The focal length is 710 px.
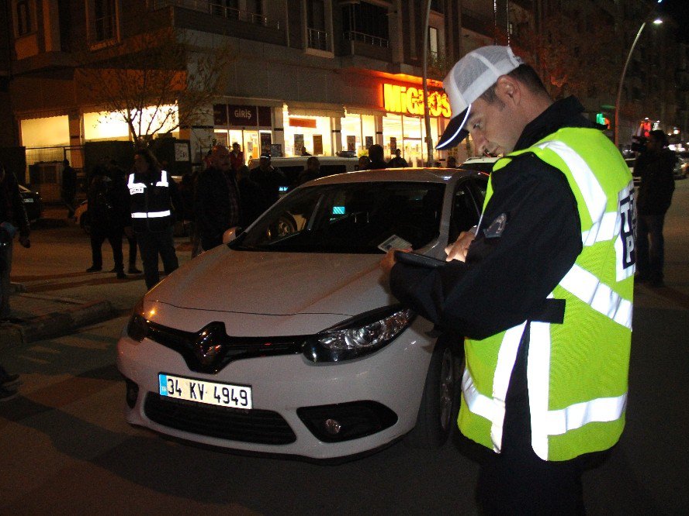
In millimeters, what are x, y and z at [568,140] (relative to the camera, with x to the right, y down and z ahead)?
(539, -283, 1722)

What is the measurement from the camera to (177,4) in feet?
74.5

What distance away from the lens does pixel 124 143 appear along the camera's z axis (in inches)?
955

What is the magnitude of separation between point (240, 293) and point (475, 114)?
245cm

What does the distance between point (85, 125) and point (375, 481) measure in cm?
2660

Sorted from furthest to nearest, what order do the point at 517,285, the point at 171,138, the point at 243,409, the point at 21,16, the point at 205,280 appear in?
the point at 21,16 > the point at 171,138 > the point at 205,280 > the point at 243,409 > the point at 517,285

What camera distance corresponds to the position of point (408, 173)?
5669 millimetres

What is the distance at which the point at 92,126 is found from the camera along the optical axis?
27.4 metres

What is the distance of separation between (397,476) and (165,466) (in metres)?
1.32

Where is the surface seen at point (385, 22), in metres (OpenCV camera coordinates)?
(1.93, -11.23, 33.90)

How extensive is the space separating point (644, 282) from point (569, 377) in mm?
8270

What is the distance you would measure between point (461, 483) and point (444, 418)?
0.46 m

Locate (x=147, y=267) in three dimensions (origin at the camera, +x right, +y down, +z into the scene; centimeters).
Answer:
(-238, 12, 856)

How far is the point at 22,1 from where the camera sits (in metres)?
28.7

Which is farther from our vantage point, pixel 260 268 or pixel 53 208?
pixel 53 208

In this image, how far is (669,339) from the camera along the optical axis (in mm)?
6581

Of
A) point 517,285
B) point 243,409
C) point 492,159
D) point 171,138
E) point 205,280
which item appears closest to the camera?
point 517,285

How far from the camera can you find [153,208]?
844 cm

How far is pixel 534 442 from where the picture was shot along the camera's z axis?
1696 millimetres

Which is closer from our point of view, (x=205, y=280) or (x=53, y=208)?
(x=205, y=280)

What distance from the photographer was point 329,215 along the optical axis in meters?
5.85

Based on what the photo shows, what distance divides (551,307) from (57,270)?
12.0 m

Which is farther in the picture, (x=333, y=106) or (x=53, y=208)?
(x=333, y=106)
